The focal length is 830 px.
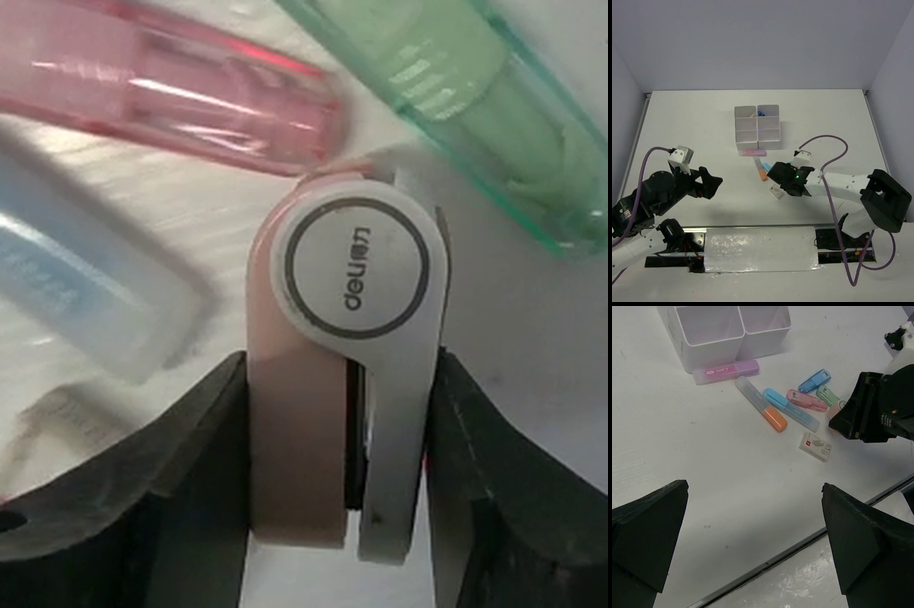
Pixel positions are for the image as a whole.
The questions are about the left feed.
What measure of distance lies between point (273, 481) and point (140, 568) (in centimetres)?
5.3

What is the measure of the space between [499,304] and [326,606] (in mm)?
76

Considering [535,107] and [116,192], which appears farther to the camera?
[116,192]

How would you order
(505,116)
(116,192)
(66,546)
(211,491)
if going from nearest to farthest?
(66,546) < (211,491) < (505,116) < (116,192)

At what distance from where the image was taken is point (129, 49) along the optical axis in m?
0.145

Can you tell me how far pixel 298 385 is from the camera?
0.126 m

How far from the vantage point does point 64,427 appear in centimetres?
16.6

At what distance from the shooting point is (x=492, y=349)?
0.160 meters

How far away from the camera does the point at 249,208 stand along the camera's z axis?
16.0 centimetres

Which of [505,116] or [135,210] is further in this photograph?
[135,210]

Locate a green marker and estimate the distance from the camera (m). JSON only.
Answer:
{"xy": [442, 55], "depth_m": 0.135}

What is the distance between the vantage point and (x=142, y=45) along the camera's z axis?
144mm

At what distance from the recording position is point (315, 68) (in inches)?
5.82

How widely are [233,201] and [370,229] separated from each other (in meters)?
0.054

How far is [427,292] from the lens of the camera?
11.5cm

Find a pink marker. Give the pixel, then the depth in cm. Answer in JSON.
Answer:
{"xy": [104, 55], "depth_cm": 14.5}

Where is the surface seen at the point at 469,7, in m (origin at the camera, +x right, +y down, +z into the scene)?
(0.028, -0.050, 0.135)

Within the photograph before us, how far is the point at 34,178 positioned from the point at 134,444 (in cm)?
7.6

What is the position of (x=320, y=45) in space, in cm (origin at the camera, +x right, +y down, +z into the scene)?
(0.3, -4.5, 14.3)
